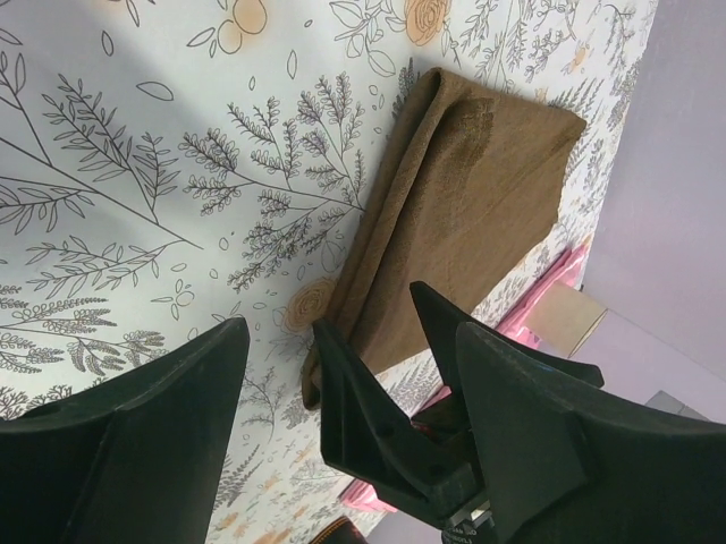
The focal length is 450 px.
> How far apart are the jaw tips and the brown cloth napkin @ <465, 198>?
~18.5 centimetres
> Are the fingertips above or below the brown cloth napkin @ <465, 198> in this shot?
below
